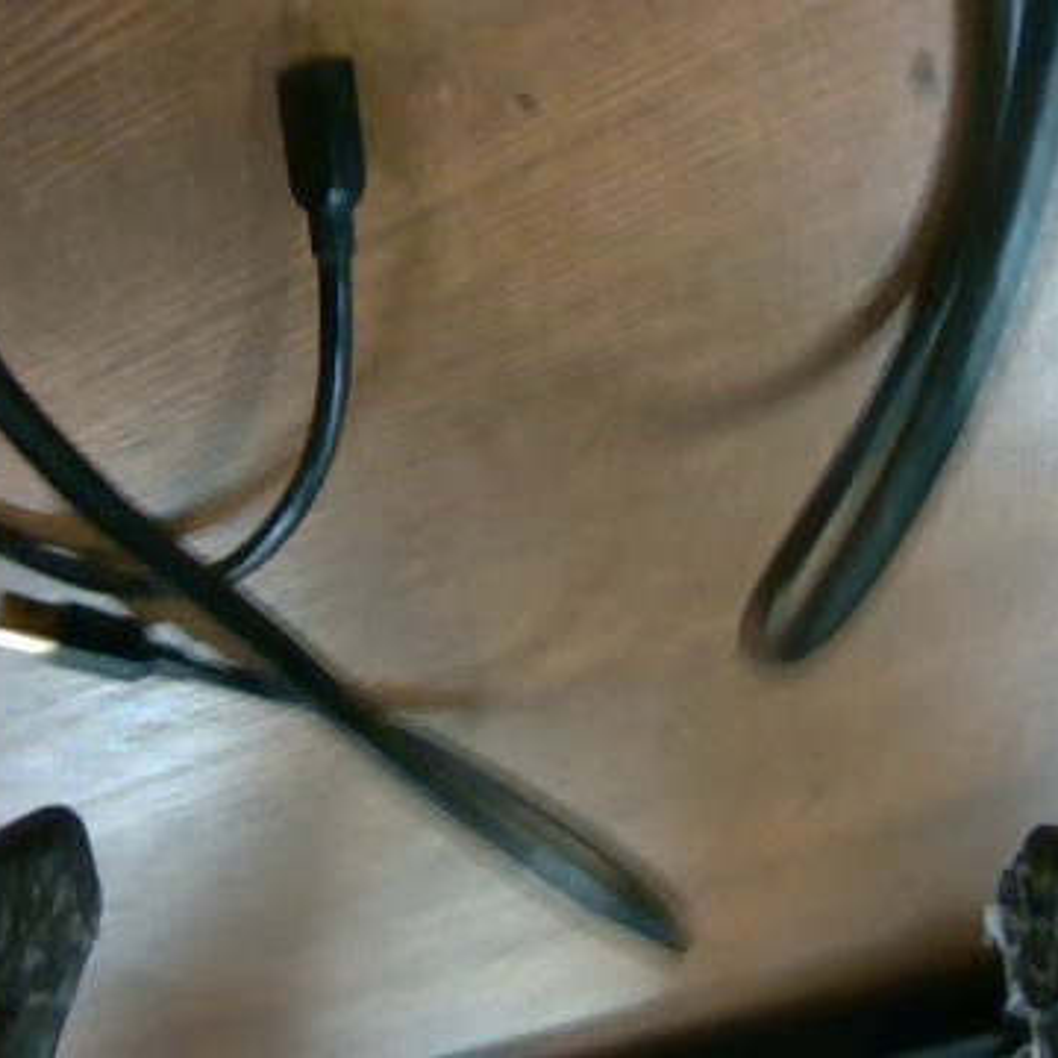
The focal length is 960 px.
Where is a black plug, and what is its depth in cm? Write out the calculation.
Pixel: (318, 92)
Endpoints: (289, 162), (362, 153)
Size in the image = √((362 - 289)² + (162 - 153)²) = 74 px
Physical size ≈ 1.2 cm
Depth = focal length · physical size / size in the image = 960 · 1.2 / 74 = 15.6 cm
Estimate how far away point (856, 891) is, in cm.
25.1
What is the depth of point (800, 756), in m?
0.226
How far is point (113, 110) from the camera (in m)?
0.156
